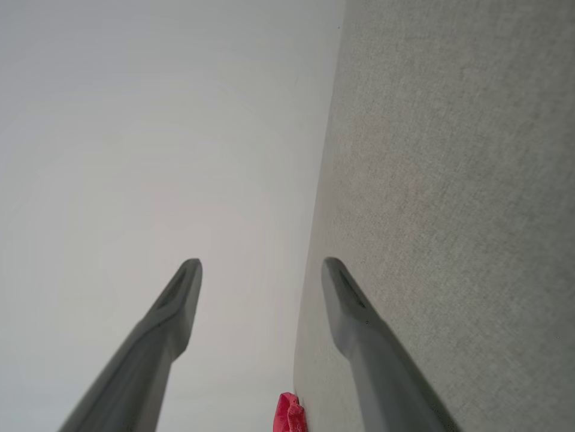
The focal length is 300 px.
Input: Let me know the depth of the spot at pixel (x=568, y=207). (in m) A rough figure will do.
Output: Around 0.11 metres.
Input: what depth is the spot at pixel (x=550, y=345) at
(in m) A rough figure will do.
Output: Around 0.13 metres.
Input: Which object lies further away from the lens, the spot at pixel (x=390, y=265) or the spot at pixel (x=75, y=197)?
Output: The spot at pixel (x=75, y=197).
